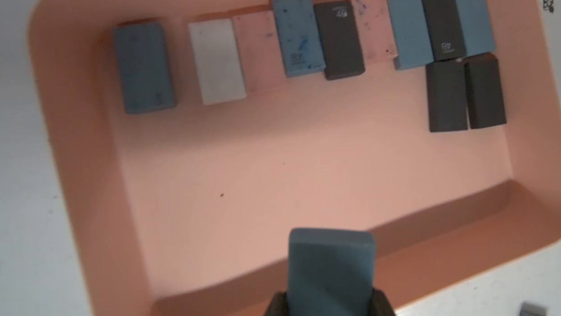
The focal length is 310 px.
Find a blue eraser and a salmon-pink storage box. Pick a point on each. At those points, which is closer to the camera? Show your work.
Blue eraser: pixel (405, 5), depth ≈ 20.2 cm
Salmon-pink storage box: pixel (191, 184), depth ≈ 18.0 cm
Depths: 18.0 < 20.2
Closer: salmon-pink storage box
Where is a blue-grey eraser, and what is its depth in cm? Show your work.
Pixel: (333, 256)
Edge pixels: (289, 310), (367, 313)
Size in the image = √((367 − 289)² + (313 − 310)²) = 78 px
True size ≈ 2.2 cm
Depth = focal length × true size / size in the image = 310 × 2.2 / 78 = 8.7 cm
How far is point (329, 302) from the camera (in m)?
0.086
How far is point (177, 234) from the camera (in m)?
0.178
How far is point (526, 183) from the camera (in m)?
0.221
